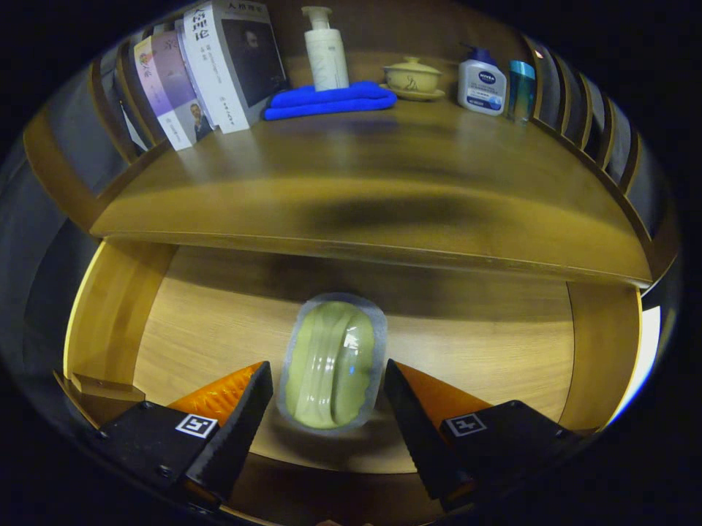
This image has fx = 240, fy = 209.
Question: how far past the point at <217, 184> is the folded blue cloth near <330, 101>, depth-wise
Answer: Around 52 millimetres deeper.

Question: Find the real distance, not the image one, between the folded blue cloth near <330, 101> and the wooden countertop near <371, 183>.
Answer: I'd say 158 millimetres.

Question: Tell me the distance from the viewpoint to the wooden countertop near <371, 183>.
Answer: Roughly 122 millimetres.

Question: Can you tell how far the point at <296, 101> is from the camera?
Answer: Somewhere near 188 millimetres.

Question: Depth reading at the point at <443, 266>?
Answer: Maybe 98 millimetres.

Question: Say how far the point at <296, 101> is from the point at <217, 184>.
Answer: Roughly 146 millimetres.

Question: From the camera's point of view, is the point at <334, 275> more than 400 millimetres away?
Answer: Nope

